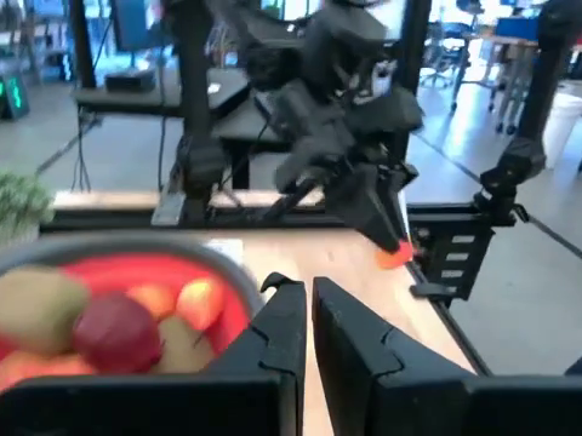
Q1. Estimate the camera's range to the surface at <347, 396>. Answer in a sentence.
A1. The surface at <347, 396> sits about 74 mm away.

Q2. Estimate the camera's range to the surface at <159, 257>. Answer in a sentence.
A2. The surface at <159, 257> sits about 302 mm away.

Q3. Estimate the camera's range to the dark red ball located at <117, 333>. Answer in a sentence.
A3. The dark red ball located at <117, 333> sits about 205 mm away.

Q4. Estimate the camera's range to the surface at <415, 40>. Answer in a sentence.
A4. The surface at <415, 40> sits about 621 mm away.

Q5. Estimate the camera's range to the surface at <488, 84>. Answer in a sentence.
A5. The surface at <488, 84> sits about 5296 mm away.

